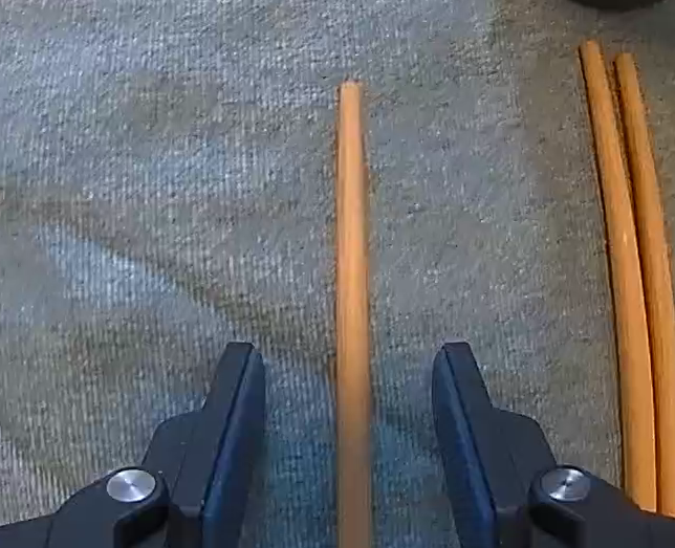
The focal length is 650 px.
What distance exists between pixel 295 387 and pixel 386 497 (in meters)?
0.03

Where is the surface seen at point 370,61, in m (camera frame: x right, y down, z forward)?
(0.008, -0.049, 0.144)

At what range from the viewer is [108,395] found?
4.97 inches

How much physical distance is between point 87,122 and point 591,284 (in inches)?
4.78

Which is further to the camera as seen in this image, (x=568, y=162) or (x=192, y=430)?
(x=568, y=162)

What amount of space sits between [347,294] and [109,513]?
0.07m

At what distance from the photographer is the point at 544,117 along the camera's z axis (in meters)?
0.15

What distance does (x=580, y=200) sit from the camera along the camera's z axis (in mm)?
146

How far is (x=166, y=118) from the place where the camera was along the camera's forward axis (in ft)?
0.45

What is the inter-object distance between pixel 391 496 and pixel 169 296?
6.2 cm

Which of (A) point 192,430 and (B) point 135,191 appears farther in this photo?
(B) point 135,191

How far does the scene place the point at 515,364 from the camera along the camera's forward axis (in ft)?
0.45

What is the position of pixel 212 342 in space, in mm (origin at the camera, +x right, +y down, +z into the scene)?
(-26, 14, 131)

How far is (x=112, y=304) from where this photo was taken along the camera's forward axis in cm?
12.9

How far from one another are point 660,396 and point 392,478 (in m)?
0.07

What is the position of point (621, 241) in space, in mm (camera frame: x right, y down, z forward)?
(67, -6, 142)

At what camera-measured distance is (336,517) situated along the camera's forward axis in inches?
5.06

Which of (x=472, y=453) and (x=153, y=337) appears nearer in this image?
(x=472, y=453)

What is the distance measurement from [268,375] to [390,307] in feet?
0.10

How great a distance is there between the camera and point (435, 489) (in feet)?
0.43

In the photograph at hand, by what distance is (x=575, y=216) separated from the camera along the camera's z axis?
14.6cm
